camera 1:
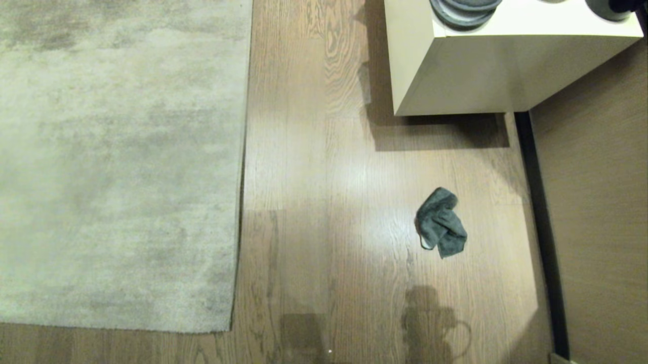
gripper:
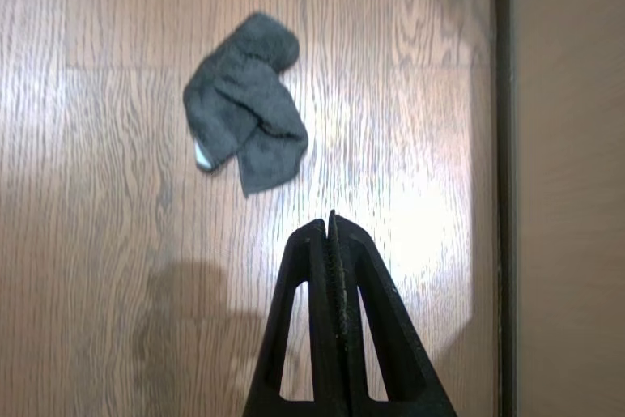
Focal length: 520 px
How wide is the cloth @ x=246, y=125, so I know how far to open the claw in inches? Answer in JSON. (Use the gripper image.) {"value_in": 4.9}
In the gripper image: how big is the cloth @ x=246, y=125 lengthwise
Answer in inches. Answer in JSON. {"value_in": 7.6}
